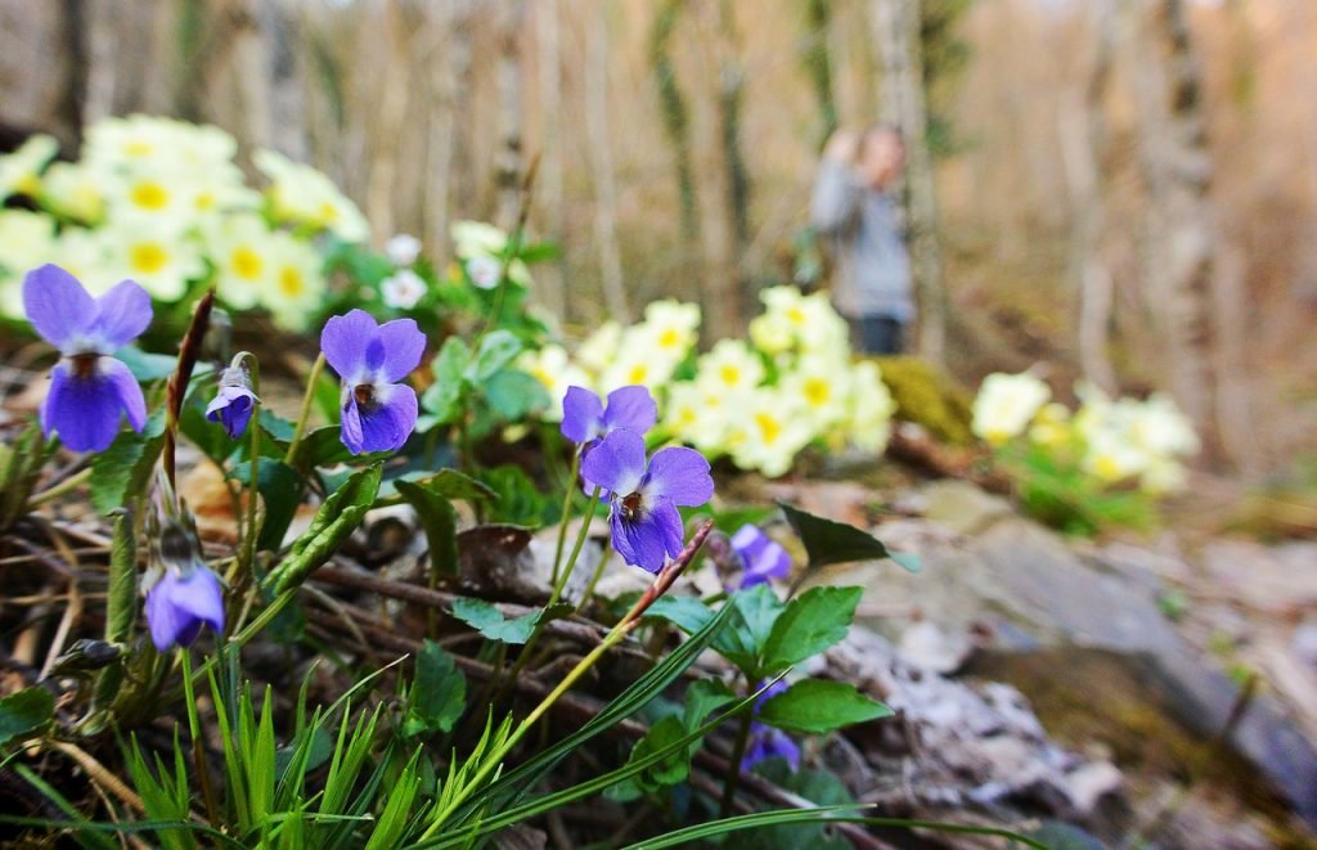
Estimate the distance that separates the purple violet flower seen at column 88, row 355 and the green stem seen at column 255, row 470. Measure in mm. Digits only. 26
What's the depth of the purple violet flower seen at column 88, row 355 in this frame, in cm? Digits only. 12.0
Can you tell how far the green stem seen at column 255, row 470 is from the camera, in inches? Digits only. 4.8
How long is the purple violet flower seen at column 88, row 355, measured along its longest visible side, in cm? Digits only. 2.4
